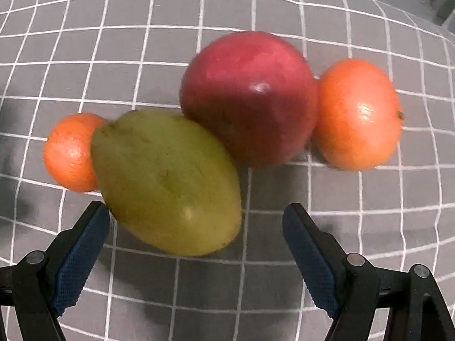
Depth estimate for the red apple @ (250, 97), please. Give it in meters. 0.106
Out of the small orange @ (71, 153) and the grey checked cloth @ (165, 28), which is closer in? small orange
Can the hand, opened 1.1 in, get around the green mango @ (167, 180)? No.
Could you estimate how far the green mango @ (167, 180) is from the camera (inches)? 3.7
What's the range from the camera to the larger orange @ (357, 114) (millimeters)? 113
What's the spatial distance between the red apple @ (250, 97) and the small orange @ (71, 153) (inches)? 3.7
